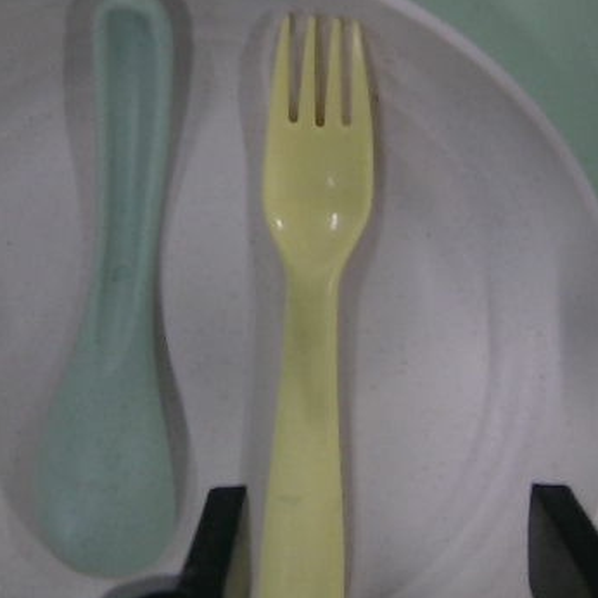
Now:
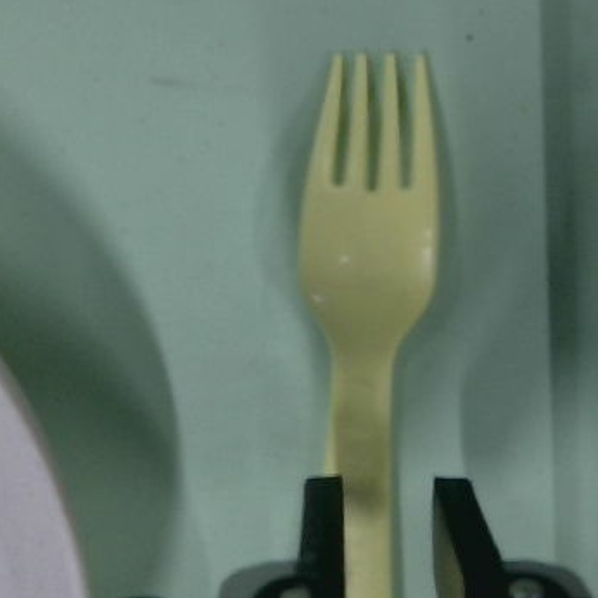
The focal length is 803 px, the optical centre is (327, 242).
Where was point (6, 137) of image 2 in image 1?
[542, 35]
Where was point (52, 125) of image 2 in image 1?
[580, 26]
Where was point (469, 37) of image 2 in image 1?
out of view
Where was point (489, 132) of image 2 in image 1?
out of view
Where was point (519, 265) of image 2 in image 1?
out of view
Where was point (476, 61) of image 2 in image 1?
out of view
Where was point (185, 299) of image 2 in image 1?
out of view
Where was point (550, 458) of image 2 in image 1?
out of view
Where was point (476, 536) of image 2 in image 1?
on the gripper
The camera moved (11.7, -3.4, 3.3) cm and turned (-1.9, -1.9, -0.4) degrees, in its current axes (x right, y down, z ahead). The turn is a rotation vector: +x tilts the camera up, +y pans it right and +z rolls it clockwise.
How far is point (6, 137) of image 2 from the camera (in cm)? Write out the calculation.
In image 1: (542, 35)
Lens distortion: small
Corrected for the turn = (542, 35) rotated by (1.9, 1.9, 0.4) degrees = (575, 6)
Disparity in x = 575 - 6 = 569 px
Pixels from centre = 575 - 327 = 248 px
Depth = (focal length * move right - pixels from centre * move ahead) / disparity = (803 * 11.7 - 248 * 3.3) / 569 = (9395.1 - 818.4) / 569 = 8576.7 / 569 = 15.1 cm
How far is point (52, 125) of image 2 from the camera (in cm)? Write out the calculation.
In image 1: (580, 26)
Lens distortion: small
Corrected for the turn = (580, 26) rotated by (1.9, 1.9, 0.4) degrees = (614, -4)
Disparity in x = 614 - 52 = 562 px
Pixels from centre = 614 - 327 = 287 px
Depth = (focal length * move right - pixels from centre * move ahead) / disparity = (803 * 11.7 - 287 * 3.3) / 562 = (9395.1 - 947.1) / 562 = 8448 / 562 = 15.0 cm
